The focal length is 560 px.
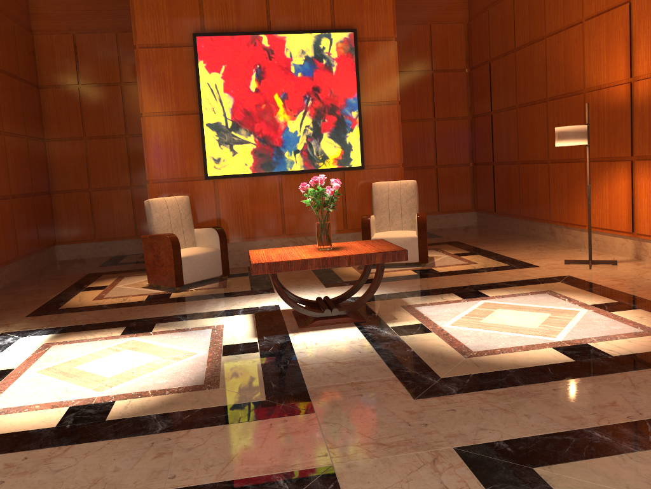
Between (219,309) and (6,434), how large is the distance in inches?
91.6

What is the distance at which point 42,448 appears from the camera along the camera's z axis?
2.56 meters

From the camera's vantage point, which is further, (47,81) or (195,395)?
(47,81)

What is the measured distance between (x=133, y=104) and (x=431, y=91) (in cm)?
485

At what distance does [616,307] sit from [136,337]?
3.62 meters

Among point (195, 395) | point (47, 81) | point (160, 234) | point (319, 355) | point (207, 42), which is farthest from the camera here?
point (47, 81)

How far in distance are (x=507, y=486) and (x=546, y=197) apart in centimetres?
610

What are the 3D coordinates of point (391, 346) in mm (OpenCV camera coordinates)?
(433, 808, 3674)

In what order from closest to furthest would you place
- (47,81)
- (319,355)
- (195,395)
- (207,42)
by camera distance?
(195,395) → (319,355) → (207,42) → (47,81)

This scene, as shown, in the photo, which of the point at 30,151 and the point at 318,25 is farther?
the point at 30,151

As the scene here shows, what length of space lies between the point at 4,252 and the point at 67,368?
3.95 metres

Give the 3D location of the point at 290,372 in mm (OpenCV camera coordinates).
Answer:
(-204, 884, 3321)

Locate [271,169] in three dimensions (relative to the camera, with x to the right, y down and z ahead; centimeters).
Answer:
(-67, -65, 698)

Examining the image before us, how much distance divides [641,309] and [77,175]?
7822 millimetres

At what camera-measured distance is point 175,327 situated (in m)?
4.47

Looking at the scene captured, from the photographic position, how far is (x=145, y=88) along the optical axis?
672 centimetres

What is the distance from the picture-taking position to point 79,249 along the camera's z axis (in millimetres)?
8900

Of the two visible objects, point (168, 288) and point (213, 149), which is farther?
point (213, 149)

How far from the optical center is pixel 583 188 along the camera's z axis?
670 centimetres

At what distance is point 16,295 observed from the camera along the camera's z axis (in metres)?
6.21

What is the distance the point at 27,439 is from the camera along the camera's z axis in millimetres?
2667

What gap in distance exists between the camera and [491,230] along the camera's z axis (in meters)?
9.13

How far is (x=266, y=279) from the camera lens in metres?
6.19
